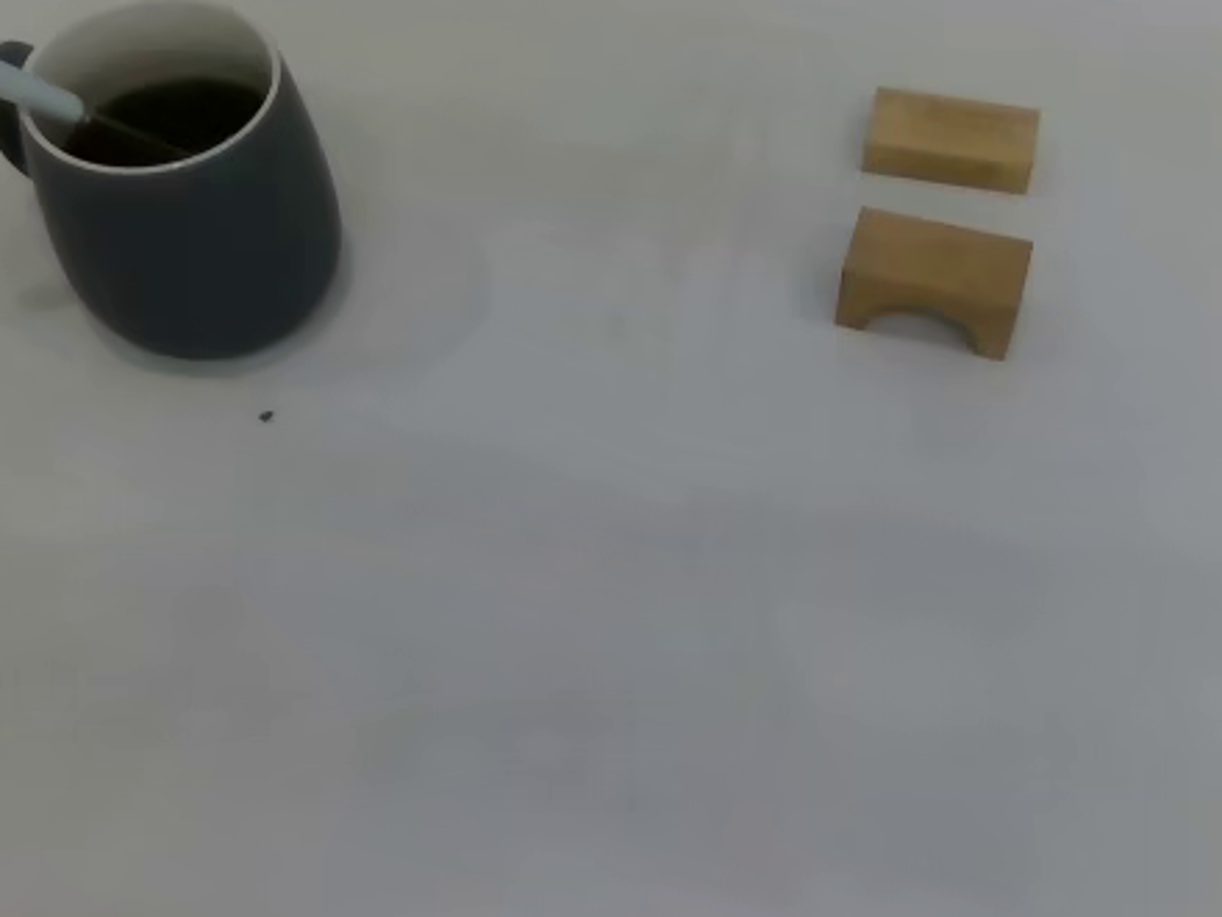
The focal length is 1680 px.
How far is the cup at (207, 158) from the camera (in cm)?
52.2
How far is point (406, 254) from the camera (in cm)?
59.8
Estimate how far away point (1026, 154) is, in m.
0.61
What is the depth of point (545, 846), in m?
0.49
